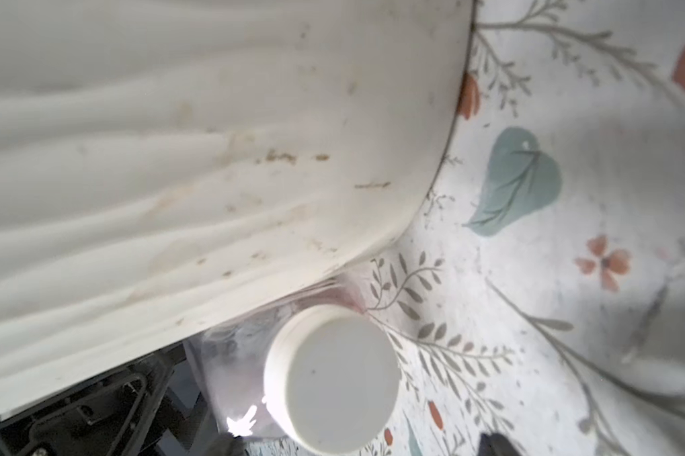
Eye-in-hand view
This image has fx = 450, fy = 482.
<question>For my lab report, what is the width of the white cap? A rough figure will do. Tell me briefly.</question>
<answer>About 0.04 metres.</answer>
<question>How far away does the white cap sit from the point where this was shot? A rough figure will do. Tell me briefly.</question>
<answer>I'd estimate 0.13 metres.</answer>
